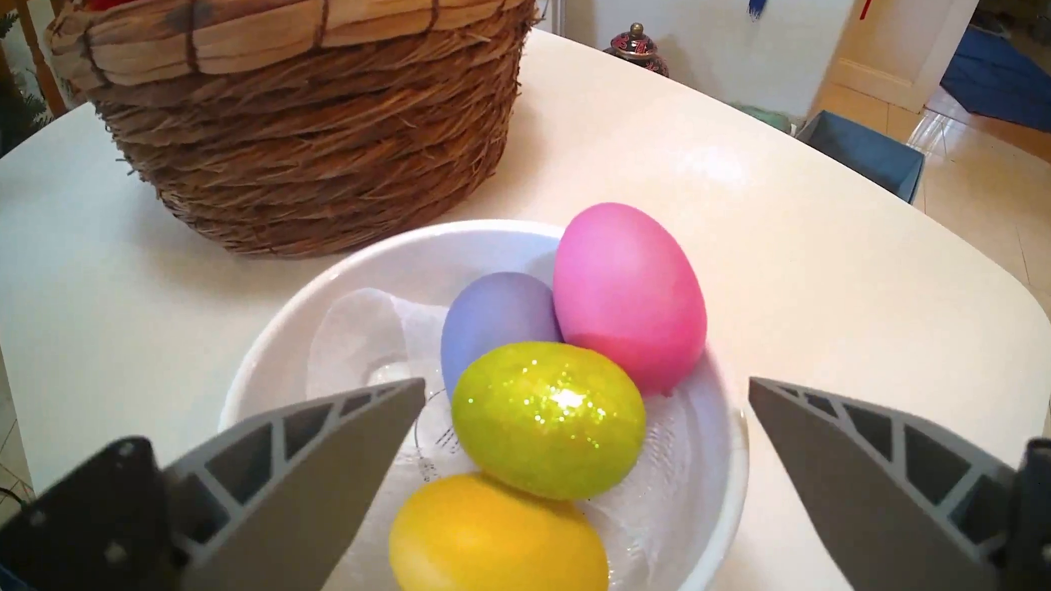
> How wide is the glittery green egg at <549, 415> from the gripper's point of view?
~4.3 centimeters
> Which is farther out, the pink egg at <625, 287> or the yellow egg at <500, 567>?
The pink egg
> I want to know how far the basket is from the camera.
~16.6 centimeters
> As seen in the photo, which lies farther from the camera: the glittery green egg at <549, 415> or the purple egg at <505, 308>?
The purple egg
